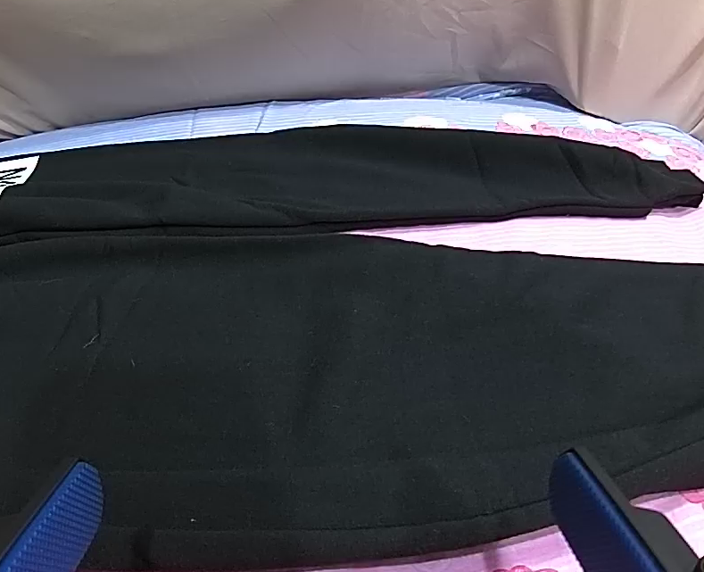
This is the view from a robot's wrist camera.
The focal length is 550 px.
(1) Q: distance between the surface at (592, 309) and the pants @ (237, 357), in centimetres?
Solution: 17.2 centimetres
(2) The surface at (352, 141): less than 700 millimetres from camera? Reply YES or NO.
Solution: YES
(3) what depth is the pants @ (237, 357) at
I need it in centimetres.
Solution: 23.0 centimetres
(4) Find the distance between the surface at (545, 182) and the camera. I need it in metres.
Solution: 0.382 metres
